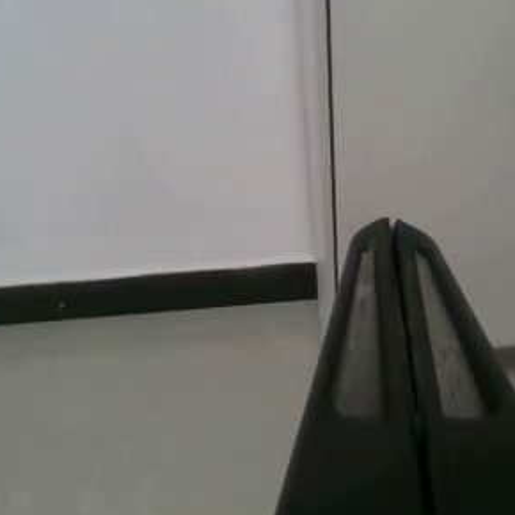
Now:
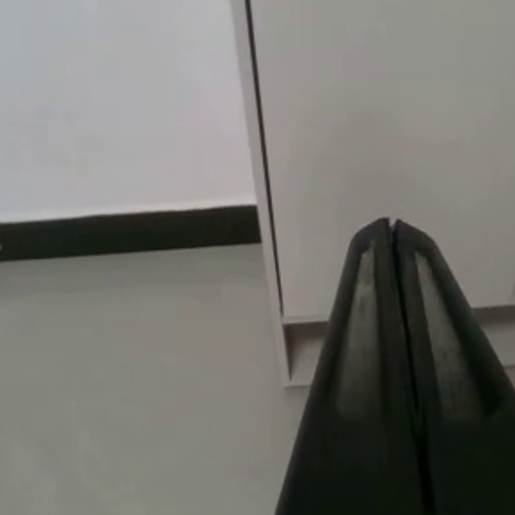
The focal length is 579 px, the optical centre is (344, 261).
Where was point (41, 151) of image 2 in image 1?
[111, 215]
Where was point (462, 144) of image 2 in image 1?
[509, 194]
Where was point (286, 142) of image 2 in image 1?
[357, 194]
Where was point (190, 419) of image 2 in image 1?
[248, 464]
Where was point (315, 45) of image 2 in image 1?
[387, 110]
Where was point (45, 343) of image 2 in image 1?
[107, 394]
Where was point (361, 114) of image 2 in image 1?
[422, 168]
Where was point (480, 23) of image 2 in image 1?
out of view
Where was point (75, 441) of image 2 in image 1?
[138, 486]
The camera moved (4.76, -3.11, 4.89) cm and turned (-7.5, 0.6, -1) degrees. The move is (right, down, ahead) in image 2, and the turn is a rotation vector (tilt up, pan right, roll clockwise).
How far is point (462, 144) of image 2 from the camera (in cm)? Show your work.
Match in image 1: (509, 194)
Lens distortion: small
With the camera's turn undone = (509, 194) rotated by (7.5, -0.6, 1) degrees = (508, 119)
Disparity in x = 508 − 462 = 46 px
Pixels from centre = 508 − 344 = 164 px
Depth = (focal length × move right − pixels from centre × move ahead) / disparity = (579 × 4.76 − 164 × 4.89) / 46 = (2756.04 − 801.96) / 46 = 1954.08 / 46 = 42.5 cm
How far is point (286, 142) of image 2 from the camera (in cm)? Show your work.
Match in image 1: (357, 194)
Lens distortion: small
With the camera's turn undone = (357, 194) rotated by (7.5, -0.6, 1) degrees = (353, 116)
Disparity in x = 353 − 286 = 67 px
Pixels from centre = 353 − 344 = 9 px
Depth = (focal length × move right − pixels from centre × move ahead) / disparity = (579 × 4.76 − 9 × 4.89) / 67 = (2756.04 − 44.01) / 67 = 2712.03 / 67 = 40.5 cm
